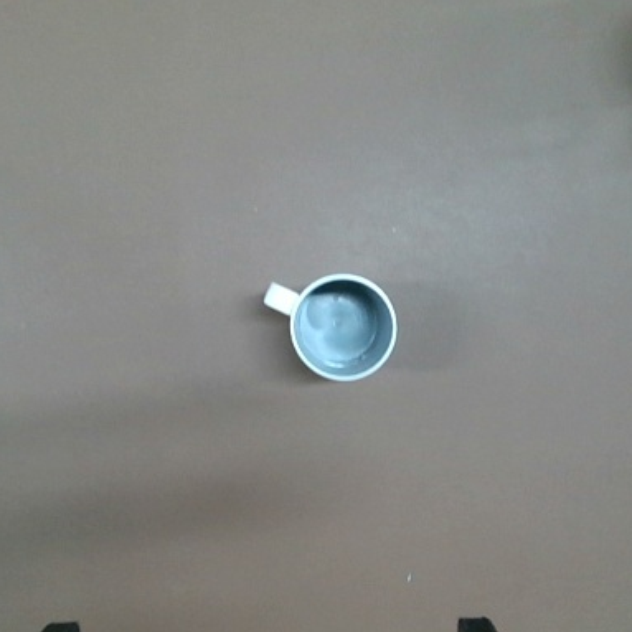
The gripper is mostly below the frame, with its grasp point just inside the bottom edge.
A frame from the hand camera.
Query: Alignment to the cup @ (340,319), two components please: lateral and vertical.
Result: 39 millimetres right; 81 millimetres up
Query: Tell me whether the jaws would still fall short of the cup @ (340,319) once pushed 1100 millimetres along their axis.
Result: no
